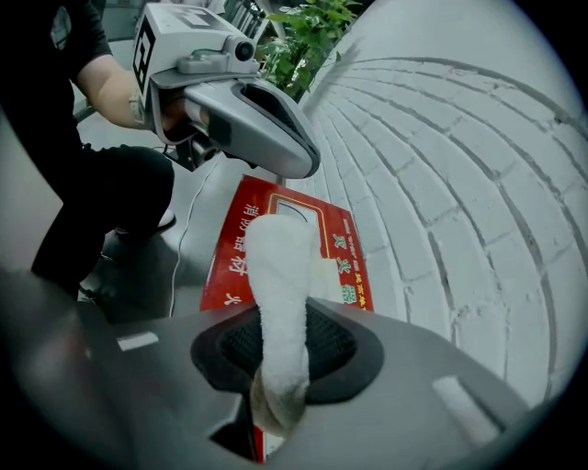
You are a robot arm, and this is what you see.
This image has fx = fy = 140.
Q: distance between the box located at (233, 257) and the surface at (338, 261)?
about 0.12 metres
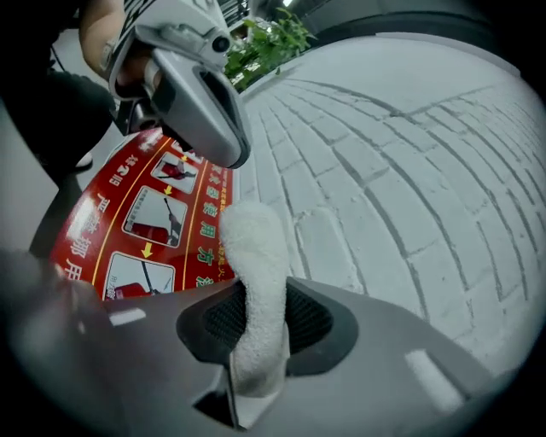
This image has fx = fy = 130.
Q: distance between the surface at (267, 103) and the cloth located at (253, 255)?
about 0.83 metres
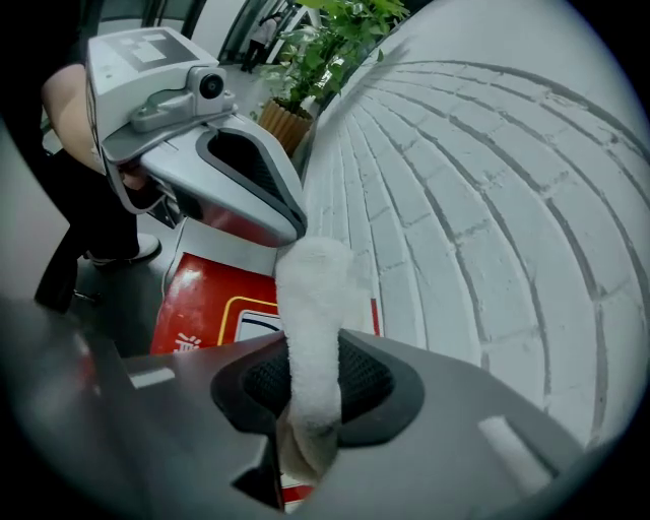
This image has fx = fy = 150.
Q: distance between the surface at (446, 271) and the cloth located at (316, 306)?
about 0.17 metres
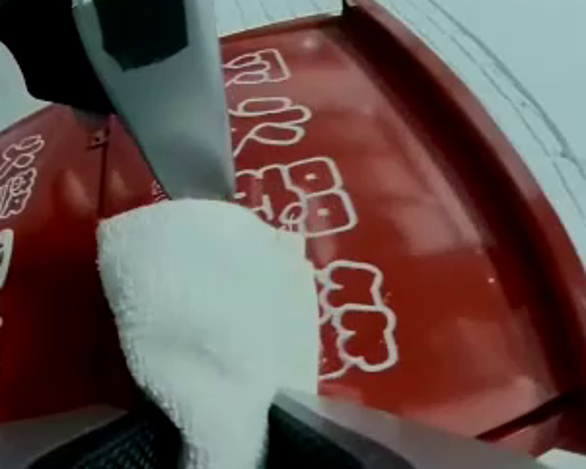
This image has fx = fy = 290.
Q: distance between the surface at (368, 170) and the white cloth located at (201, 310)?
about 0.11 metres
